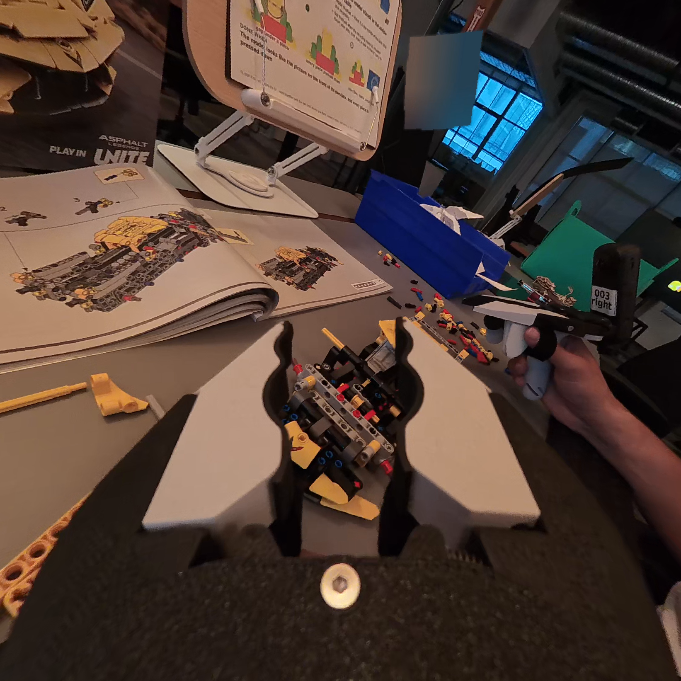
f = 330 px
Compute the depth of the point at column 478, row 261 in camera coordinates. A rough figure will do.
Roughly 0.57 m

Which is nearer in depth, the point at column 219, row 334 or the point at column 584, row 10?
The point at column 219, row 334

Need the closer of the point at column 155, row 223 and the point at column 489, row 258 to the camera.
The point at column 155, row 223

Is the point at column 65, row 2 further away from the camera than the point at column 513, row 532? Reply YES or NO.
YES

